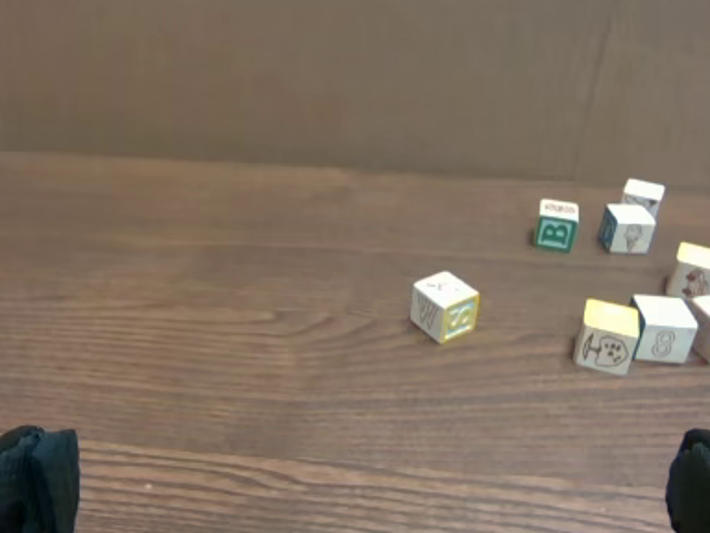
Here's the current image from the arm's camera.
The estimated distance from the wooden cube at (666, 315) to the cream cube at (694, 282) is 79 millimetres.
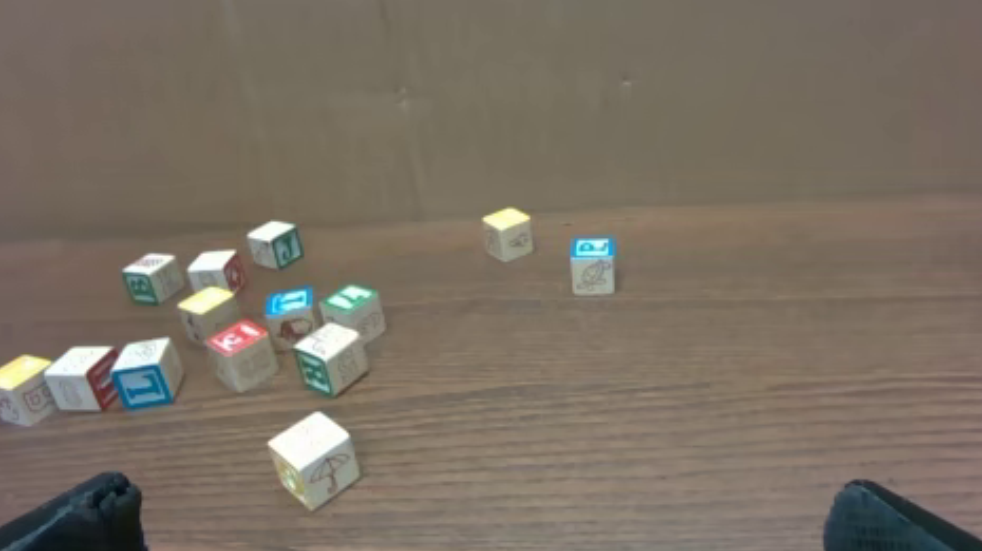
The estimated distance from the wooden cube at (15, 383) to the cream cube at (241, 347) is 138 millimetres.
